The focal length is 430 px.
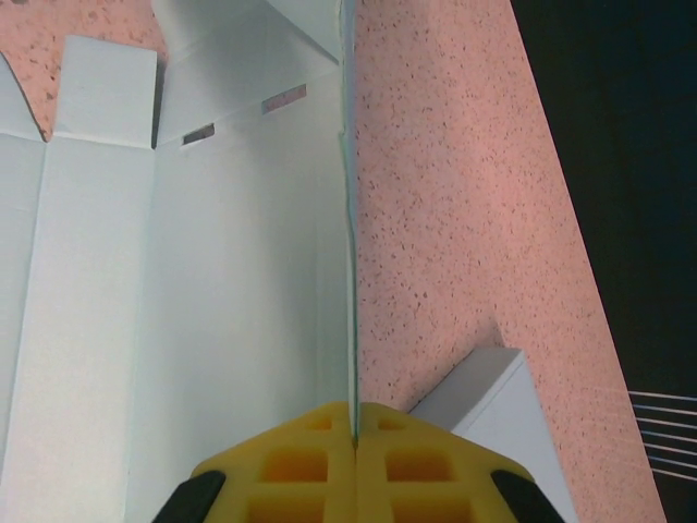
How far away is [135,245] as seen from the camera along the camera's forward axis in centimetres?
17.7

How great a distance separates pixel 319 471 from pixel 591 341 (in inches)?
18.09

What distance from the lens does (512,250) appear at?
36.9cm

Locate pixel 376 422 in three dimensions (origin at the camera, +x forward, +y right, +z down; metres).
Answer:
(0.080, 0.005, 0.029)

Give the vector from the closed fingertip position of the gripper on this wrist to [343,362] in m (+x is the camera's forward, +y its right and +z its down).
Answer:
(0.022, -0.003, -0.009)

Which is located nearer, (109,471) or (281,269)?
(281,269)

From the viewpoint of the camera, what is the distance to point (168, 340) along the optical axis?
162 millimetres

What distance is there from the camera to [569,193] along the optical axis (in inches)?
17.57

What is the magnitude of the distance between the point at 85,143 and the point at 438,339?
236mm

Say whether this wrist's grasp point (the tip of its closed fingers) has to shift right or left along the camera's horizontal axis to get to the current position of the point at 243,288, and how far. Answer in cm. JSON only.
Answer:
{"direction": "left", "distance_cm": 3.7}

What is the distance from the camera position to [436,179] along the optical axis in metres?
0.315

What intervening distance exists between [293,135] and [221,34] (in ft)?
0.228

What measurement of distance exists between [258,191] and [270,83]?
40 mm

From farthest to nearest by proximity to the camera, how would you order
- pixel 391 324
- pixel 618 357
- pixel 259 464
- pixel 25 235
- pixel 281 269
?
pixel 618 357
pixel 391 324
pixel 25 235
pixel 281 269
pixel 259 464

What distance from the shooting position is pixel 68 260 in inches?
6.49

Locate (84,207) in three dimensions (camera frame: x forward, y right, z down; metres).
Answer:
(0.170, -0.107, -0.023)

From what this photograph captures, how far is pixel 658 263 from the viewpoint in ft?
1.364

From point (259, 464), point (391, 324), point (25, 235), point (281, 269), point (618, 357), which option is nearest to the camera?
point (259, 464)

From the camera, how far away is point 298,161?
13.8 cm

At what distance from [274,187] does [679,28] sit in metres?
0.383

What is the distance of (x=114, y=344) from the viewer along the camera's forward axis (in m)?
0.168

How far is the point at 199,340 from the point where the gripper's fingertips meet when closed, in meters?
0.081

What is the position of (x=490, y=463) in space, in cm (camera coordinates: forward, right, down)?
(6.4, 2.1, 3.0)

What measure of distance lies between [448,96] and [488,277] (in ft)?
0.481

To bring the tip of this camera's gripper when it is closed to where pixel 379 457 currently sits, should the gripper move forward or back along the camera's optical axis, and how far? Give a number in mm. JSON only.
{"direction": "back", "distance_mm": 26}

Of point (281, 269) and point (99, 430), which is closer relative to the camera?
point (281, 269)

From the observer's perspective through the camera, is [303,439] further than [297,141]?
No
